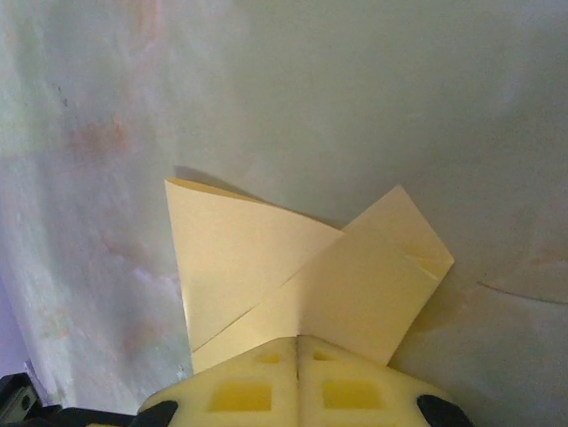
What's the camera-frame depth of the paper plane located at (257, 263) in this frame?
9.8 centimetres

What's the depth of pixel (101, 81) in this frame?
13.5 centimetres

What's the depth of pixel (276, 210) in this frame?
8.7 centimetres

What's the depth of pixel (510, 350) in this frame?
5.9 centimetres

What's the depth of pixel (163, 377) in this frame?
17.7 centimetres

